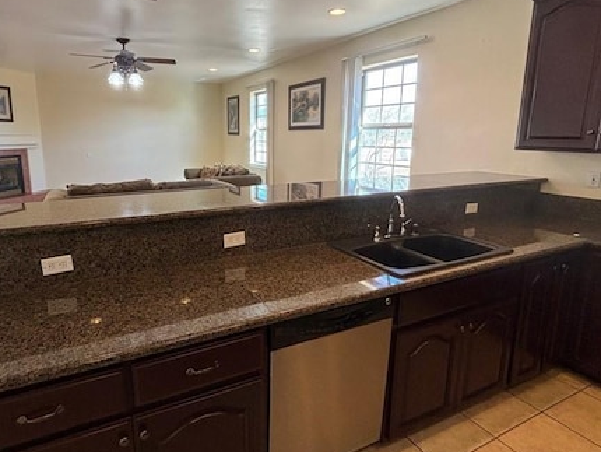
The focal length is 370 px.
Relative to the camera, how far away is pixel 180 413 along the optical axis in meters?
1.19

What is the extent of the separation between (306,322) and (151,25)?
3573 mm

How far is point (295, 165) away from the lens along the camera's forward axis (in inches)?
223

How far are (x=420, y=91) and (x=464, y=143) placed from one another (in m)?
0.70

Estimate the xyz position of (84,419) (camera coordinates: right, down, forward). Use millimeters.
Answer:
(-619, 546, 1028)

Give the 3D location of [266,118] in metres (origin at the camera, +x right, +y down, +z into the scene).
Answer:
(-0.62, -1.86, 6.27)

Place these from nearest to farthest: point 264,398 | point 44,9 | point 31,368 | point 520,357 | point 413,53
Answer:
point 31,368, point 264,398, point 520,357, point 44,9, point 413,53

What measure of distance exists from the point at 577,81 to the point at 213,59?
452 cm

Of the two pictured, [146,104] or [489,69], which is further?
[146,104]

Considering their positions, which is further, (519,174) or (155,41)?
(155,41)

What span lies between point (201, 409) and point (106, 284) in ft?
1.99

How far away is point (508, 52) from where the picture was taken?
3.07 meters

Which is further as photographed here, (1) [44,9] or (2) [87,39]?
(2) [87,39]

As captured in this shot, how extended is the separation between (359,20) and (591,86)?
7.03 ft

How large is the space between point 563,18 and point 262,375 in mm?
2641

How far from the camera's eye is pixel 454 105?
3.51 m

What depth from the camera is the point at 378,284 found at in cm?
155

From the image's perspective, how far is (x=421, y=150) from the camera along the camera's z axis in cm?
387

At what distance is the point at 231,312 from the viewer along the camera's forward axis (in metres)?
1.27

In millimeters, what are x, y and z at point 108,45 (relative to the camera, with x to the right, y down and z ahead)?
(-2393, -2237, 4234)

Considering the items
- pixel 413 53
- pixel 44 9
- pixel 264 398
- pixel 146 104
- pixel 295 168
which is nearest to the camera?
pixel 264 398

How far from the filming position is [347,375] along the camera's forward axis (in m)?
1.57

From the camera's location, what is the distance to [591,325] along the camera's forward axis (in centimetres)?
235
